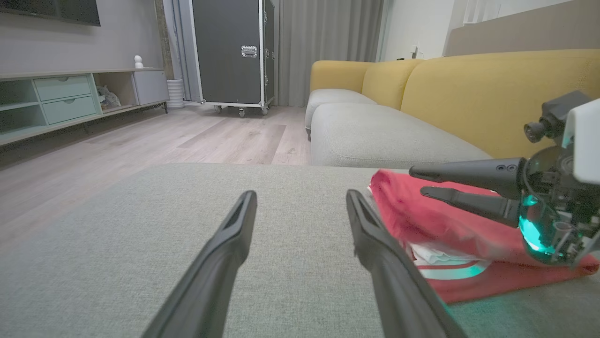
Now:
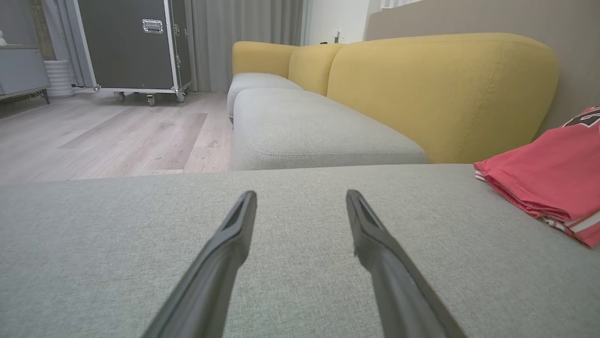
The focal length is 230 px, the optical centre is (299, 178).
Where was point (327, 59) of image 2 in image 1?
[403, 75]
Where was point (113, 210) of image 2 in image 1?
[258, 178]
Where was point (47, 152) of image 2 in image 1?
[170, 149]
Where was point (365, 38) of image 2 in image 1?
[445, 54]
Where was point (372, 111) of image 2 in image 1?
[448, 125]
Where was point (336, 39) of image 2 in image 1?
[414, 55]
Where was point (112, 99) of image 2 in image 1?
[212, 111]
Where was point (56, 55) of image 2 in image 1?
[174, 75]
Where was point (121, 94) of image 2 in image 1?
[219, 107]
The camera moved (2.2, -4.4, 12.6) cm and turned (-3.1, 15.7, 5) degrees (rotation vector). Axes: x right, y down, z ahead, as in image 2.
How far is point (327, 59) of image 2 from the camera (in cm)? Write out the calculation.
Match in image 1: (403, 75)
Lens distortion: small
Corrected for the turn = (403, 75) rotated by (3.1, -15.7, -5) degrees = (326, 62)
Shift in y = 62 - 59 = 3 px, too small to triangulate
Estimated depth ≈ 153.9 cm
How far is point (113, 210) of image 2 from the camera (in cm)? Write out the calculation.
Match in image 1: (258, 178)
Lens distortion: too large to triangulate
Estimated depth ≈ 24.1 cm
